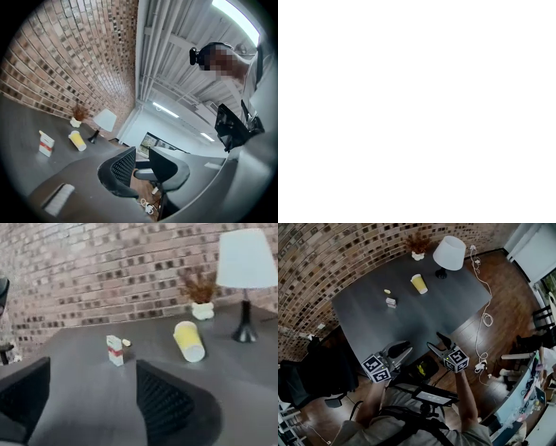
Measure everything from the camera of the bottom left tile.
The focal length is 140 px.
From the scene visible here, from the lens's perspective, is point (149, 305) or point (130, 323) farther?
point (149, 305)

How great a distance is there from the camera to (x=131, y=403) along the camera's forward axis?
344mm

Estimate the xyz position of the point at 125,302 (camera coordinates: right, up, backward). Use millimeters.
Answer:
(-86, 207, -939)

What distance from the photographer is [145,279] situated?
0.88m

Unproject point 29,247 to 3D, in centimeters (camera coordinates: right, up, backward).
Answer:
(-81.2, 64.3, -71.9)

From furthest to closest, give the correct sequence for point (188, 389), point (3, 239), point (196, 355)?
point (3, 239)
point (196, 355)
point (188, 389)

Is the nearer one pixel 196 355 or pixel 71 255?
pixel 196 355

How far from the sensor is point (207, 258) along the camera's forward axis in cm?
84.8

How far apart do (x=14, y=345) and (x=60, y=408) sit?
1.27m

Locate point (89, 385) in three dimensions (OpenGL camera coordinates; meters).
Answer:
(-0.132, -0.153, -0.398)

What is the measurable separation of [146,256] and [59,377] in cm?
81.1

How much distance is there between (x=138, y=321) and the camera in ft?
2.81

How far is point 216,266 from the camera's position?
87.3cm

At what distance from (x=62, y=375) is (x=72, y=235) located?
88.4cm

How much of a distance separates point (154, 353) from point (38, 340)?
1.05 metres

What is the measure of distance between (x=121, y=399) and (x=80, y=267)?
2.741ft

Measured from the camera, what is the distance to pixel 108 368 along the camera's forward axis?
470 millimetres

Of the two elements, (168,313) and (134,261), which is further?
(168,313)

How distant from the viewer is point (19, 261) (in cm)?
75.6

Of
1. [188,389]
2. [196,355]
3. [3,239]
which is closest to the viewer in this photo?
[188,389]

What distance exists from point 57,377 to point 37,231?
1051 millimetres

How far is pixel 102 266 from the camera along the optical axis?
2.732 feet

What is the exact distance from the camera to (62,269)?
0.82 metres
